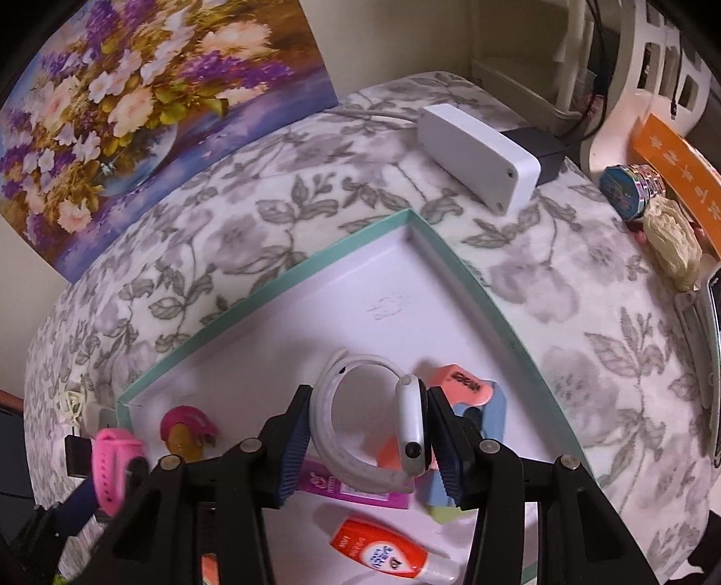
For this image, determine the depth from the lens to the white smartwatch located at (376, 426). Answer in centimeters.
14.7
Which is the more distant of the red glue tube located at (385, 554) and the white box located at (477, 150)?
white box
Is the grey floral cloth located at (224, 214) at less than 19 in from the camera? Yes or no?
Yes
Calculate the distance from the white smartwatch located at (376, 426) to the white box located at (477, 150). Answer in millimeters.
196
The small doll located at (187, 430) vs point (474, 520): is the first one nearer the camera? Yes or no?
No
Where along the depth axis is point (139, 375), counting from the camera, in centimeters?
20.2
